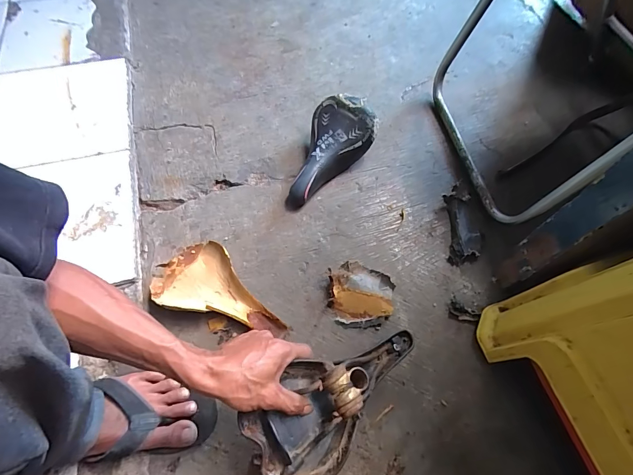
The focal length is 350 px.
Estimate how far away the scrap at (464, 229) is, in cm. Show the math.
Opposite edges: (458, 182), (465, 262)
Real size ≈ 15.1 cm
Apparent size = √((465 − 458)² + (262 − 182)²) = 80 px
Depth = focal length × real size / apparent size = 350 × 15.1 / 80 = 66.1 cm
